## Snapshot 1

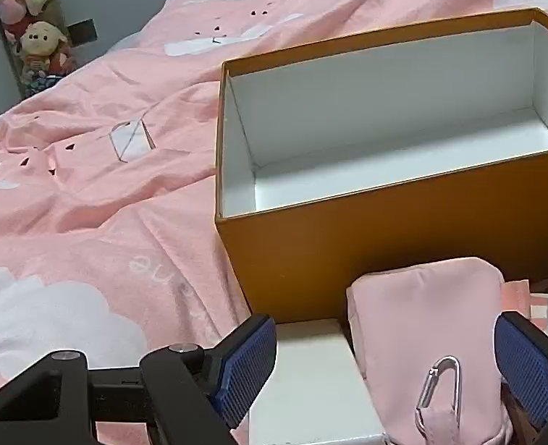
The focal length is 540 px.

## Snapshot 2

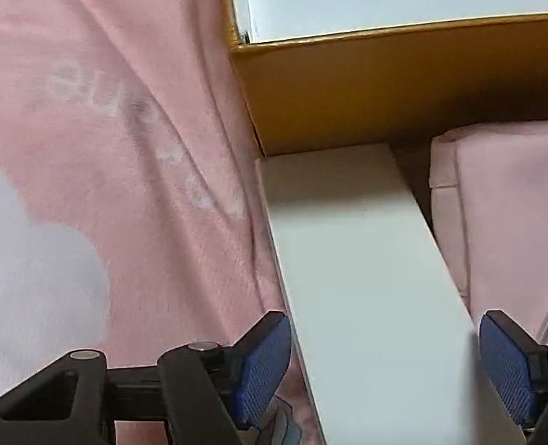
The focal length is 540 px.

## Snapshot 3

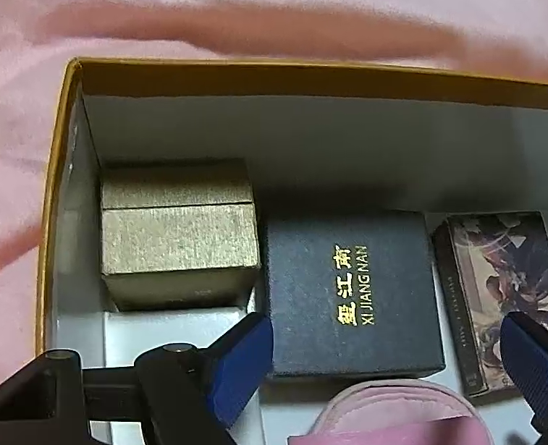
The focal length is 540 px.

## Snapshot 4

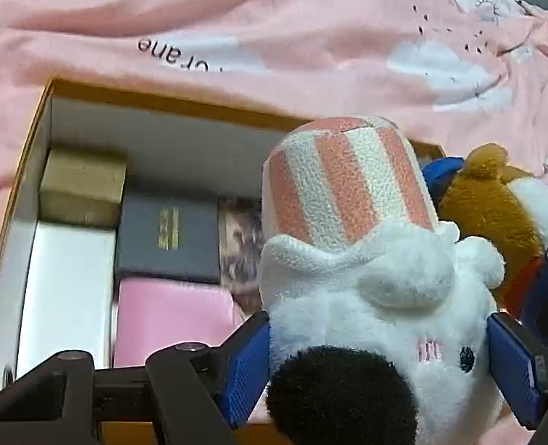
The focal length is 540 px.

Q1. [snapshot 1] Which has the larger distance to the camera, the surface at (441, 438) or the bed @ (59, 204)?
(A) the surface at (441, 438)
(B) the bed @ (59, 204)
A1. B

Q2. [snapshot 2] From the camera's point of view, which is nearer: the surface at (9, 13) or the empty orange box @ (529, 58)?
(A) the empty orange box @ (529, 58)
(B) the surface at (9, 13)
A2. A

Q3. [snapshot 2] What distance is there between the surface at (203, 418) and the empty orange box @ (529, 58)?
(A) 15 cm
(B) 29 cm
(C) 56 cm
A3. A

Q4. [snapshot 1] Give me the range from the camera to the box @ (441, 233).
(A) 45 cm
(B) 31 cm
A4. B

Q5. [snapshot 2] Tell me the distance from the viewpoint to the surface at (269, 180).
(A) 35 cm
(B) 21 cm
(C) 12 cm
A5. B

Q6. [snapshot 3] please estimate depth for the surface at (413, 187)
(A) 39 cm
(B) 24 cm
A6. B

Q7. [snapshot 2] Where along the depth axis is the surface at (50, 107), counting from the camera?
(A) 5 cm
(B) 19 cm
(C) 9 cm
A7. B

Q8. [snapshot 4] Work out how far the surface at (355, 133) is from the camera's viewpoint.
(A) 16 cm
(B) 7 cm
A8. A

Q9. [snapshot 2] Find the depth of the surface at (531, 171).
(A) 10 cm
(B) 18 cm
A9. B

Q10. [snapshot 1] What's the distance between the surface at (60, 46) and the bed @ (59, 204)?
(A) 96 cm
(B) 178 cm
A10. B

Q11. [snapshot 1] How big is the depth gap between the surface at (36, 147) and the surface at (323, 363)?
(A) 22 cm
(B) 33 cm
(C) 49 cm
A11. B

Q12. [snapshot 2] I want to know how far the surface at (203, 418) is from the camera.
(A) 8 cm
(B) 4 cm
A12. A

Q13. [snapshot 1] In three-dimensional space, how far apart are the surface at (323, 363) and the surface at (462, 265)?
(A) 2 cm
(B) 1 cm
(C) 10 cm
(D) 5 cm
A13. C

